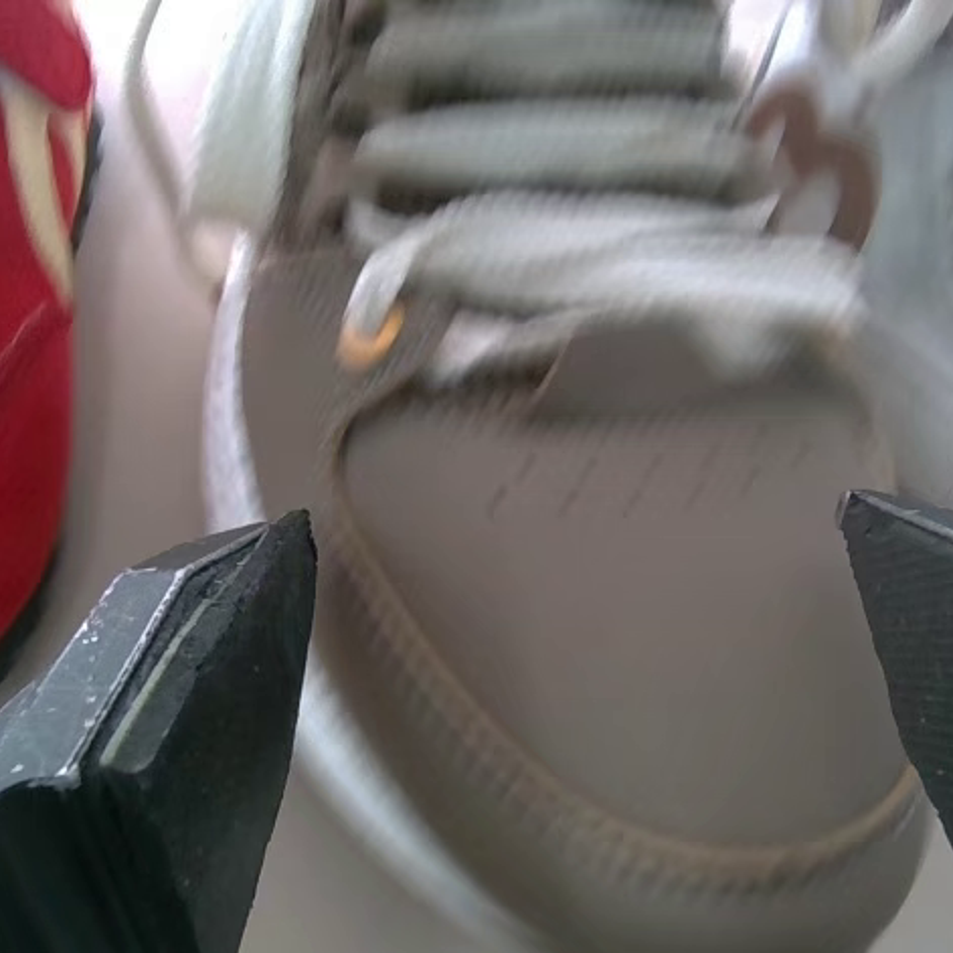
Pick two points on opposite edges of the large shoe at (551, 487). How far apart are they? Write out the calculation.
True size ≈ 9.2 cm
Opposite edges: (213, 520), (882, 455)
Size in pixels = √((882 - 213)² + (520 - 455)²) = 672 px
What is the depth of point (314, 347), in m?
0.105
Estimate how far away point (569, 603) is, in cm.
9.5
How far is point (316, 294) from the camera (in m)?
0.106
